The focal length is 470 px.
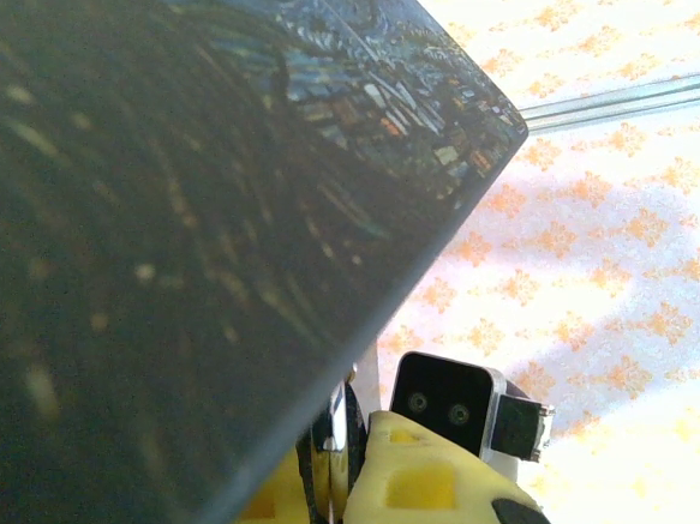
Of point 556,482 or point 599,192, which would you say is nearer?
point 556,482

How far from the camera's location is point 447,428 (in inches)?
7.74

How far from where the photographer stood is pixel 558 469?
657mm

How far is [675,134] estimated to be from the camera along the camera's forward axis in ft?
2.38

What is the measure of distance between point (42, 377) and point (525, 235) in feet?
2.54

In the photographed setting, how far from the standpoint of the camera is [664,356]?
66.0 cm

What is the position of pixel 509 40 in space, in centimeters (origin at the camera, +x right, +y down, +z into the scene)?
(20.7, -28.8, 62.4)

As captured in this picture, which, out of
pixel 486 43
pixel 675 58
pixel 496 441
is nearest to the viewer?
pixel 496 441

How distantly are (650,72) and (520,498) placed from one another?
82.0 cm

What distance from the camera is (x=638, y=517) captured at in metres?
0.62

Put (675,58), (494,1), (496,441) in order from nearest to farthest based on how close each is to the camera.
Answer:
(496,441), (494,1), (675,58)

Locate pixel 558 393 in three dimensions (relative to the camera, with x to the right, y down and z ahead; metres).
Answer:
(0.299, 0.190, 0.682)

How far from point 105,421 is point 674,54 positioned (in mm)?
838

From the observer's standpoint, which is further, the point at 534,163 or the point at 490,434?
the point at 534,163

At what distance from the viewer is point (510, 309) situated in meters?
0.73

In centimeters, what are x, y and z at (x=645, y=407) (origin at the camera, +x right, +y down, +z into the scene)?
(40.2, 19.8, 65.0)

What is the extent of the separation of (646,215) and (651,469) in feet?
1.17

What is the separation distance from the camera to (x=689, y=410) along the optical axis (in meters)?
0.64

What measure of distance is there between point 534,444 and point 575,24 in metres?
0.60

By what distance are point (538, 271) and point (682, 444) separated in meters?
0.29

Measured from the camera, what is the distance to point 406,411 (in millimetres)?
207

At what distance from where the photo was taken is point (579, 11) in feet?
1.92

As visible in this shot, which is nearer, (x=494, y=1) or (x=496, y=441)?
(x=496, y=441)
